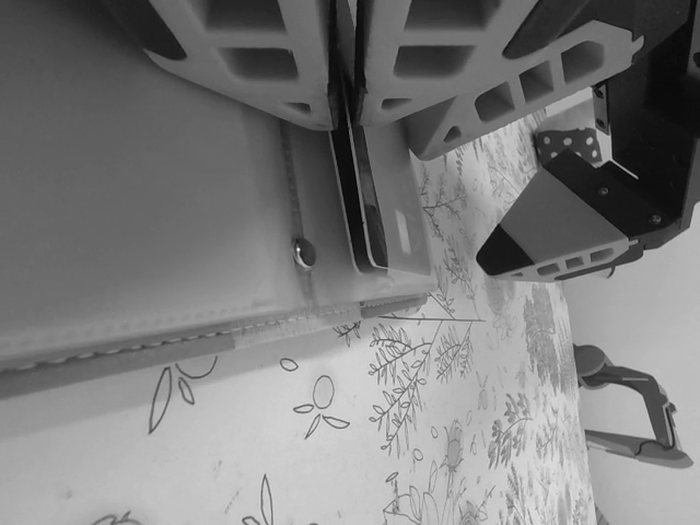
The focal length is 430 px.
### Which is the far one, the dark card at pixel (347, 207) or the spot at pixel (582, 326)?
The spot at pixel (582, 326).

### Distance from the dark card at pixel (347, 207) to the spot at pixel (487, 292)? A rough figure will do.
Close to 17 centimeters.

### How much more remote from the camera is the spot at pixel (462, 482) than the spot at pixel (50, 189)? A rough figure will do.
The gap is 12 centimeters.

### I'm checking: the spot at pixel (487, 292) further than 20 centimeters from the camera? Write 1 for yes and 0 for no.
1

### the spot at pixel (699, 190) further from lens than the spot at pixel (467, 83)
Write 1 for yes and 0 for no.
1

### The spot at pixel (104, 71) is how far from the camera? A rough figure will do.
I'd say 6 centimeters.

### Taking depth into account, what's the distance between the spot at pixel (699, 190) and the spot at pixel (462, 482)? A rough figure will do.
I get 15 centimeters.

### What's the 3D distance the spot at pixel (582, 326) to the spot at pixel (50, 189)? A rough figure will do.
Roughly 69 centimeters in a straight line.

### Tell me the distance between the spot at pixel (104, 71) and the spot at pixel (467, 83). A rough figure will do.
My estimate is 6 centimeters.

